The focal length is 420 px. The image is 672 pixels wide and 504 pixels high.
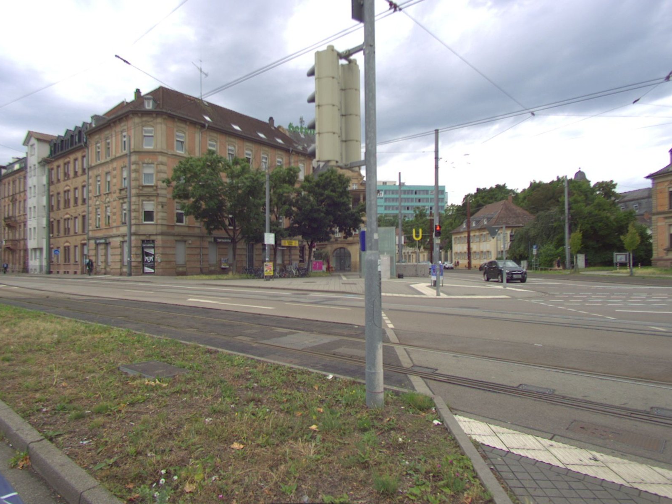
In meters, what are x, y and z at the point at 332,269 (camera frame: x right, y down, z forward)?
(-0.68, 2.44, 61.87)

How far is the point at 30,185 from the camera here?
53672mm

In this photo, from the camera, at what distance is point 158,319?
10.3m

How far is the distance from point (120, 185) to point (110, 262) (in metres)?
7.74

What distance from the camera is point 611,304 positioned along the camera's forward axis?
47.0 feet

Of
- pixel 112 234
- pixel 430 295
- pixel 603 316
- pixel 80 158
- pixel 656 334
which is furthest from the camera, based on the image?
pixel 80 158

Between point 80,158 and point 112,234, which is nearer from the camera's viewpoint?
point 112,234

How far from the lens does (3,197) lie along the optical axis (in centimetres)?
6339

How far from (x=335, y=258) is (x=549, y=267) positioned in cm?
3174

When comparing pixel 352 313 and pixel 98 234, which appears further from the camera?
pixel 98 234

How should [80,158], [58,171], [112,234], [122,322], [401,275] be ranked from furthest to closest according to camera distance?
[58,171], [80,158], [112,234], [401,275], [122,322]

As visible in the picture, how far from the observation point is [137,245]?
38.4 metres

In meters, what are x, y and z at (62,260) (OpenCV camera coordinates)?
(-33.31, 0.97, 48.79)

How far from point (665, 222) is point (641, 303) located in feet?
147

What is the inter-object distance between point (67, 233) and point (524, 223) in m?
67.4

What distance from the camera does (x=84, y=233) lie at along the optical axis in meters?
45.5

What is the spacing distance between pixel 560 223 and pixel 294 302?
58.2 m

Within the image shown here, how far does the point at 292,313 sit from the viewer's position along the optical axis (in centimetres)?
1139

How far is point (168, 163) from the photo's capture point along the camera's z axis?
1565 inches

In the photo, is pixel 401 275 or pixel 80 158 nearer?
pixel 401 275

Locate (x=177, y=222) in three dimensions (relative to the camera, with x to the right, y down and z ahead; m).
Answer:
(-17.02, -3.05, 44.01)

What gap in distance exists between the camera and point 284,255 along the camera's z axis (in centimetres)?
5293

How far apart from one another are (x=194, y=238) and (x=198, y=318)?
33.5 m
